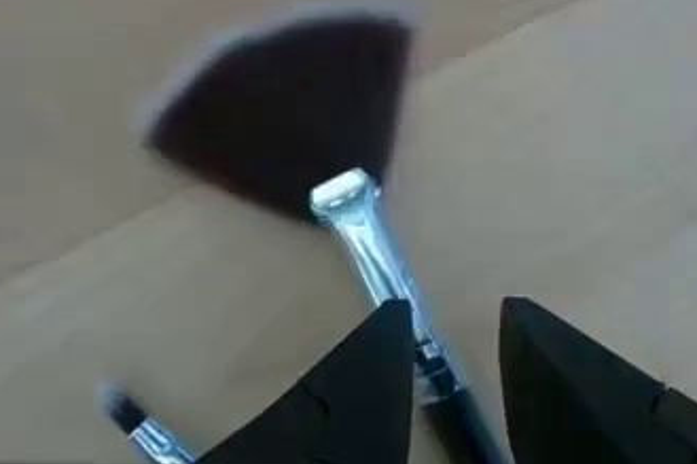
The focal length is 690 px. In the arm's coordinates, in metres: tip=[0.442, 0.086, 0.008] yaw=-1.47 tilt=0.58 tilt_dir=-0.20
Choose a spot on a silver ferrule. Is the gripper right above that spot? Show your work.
Silver ferrule: at (344, 200)
Spot straight below the gripper: (422, 329)
Offset right in the image ≈ -0.014 m
Offset up in the image ≈ 0.023 m
Image right, in the arm's axes = (cos(yaw), sin(yaw)) = (cos(-1.47), sin(-1.47)) = (0.101, -0.995)
Image up, in the arm's axes = (-sin(yaw), cos(yaw)) = (0.995, 0.101)
Move = offset right × image right + offset up × image up = -0.014 × (0.101, -0.995) + 0.023 × (0.995, 0.101) = (0.021, 0.016) m
New position = tip + move = (0.442, 0.086) + (0.021, 0.016) = (0.463, 0.102) m
Distance to move = √(0.021² + 0.016²) = 0.026 m
Lined up (within 0.02 m)? 0.026 ≥ 0.02, so no
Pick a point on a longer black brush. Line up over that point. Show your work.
Longer black brush: at (276, 115)
Spot straight below the gripper: (422, 329)
Offset right in the image ≈ -0.025 m
Offset up in the image ≈ 0.037 m
Image right, in the arm's axes = (cos(yaw), sin(yaw)) = (cos(-1.47), sin(-1.47)) = (0.101, -0.995)
Image up, in the arm's axes = (-sin(yaw), cos(yaw)) = (0.995, 0.101)
Move = offset right × image right + offset up × image up = -0.025 × (0.101, -0.995) + 0.037 × (0.995, 0.101) = (0.034, 0.029) m
New position = tip + move = (0.442, 0.086) + (0.034, 0.029) = (0.476, 0.115) m
Distance to move = √(0.034² + 0.029²) = 0.045 m
Lined up already (within 0.02 m)? 0.045 ≥ 0.02, so no
